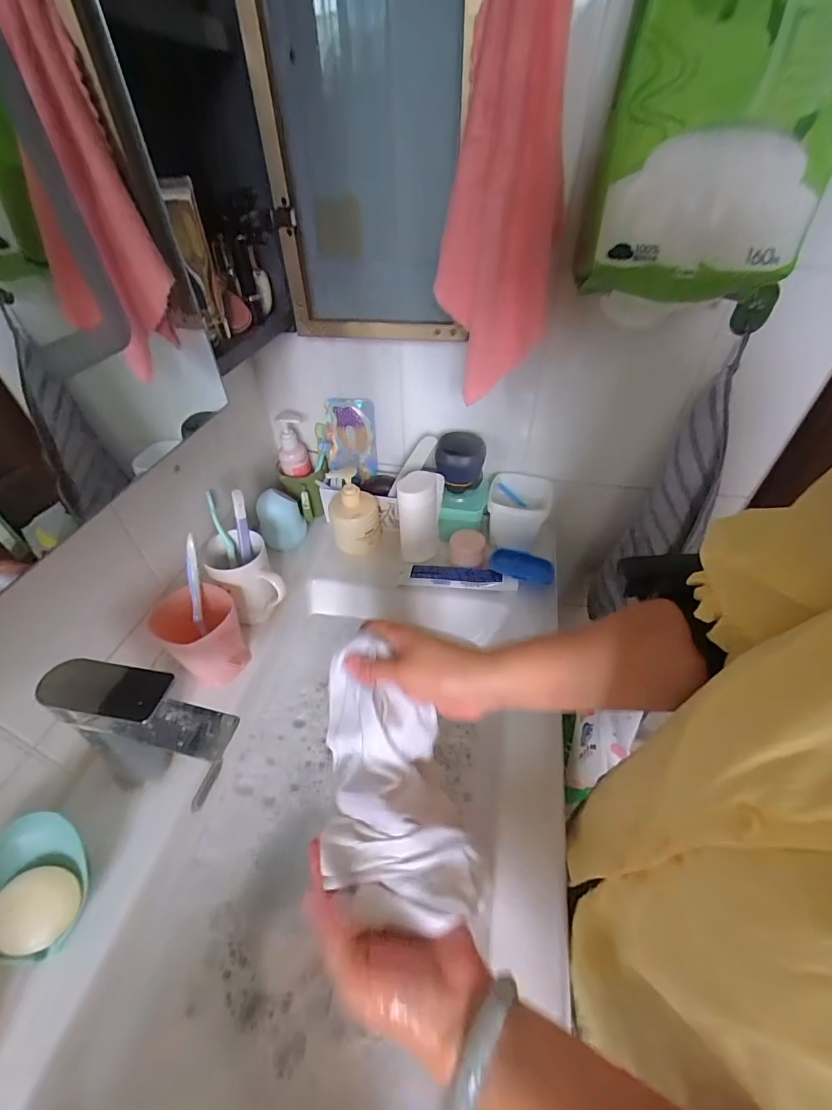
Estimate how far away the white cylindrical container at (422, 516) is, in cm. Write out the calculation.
Opposite edges: (421, 470), (417, 563)
Physical span ~ 14.4 cm
Span in the image = sqrt((421 - 417)**2 + (563 - 470)**2) = 93 px
Focal length ~ 430 px
Depth = focal length * physical span / span in the image = 430 * 14.4 / 93 = 66.6 cm
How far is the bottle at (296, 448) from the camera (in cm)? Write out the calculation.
Opposite edges: (285, 410), (298, 478)
Physical span ~ 11.7 cm
Span in the image = sqrt((298 - 285)**2 + (478 - 410)**2) = 69 px
Depth = focal length * physical span / span in the image = 430 * 11.7 / 69 = 72.9 cm
